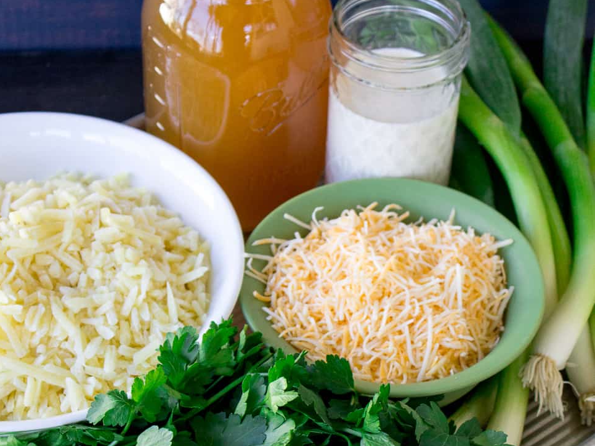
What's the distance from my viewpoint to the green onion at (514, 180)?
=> 91.0 cm.
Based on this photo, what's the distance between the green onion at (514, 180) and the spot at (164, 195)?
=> 20.6 cm.
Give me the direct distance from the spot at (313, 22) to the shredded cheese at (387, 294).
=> 17.4 cm.
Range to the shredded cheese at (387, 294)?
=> 82.8 cm.
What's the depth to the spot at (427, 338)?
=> 81.4 cm.
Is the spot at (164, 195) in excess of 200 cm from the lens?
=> No.
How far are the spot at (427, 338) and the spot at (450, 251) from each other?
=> 6.3 cm.
